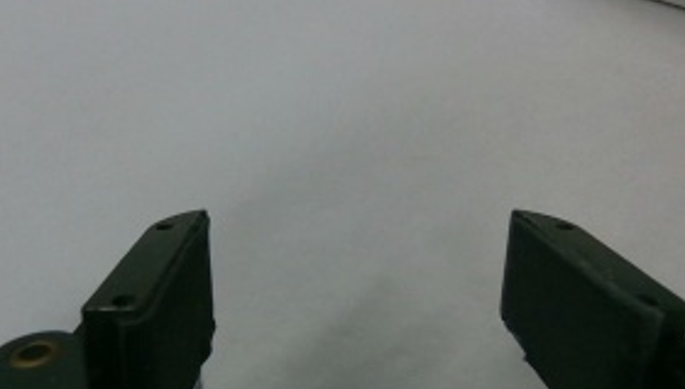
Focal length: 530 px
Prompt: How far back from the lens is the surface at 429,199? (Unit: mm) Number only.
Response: 148

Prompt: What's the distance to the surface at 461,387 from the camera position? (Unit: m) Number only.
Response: 0.122

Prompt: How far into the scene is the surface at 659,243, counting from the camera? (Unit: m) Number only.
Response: 0.134

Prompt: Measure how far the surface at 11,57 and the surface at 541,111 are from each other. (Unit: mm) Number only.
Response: 194

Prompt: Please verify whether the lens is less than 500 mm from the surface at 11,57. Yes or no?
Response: yes

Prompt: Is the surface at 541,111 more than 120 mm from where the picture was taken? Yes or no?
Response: yes

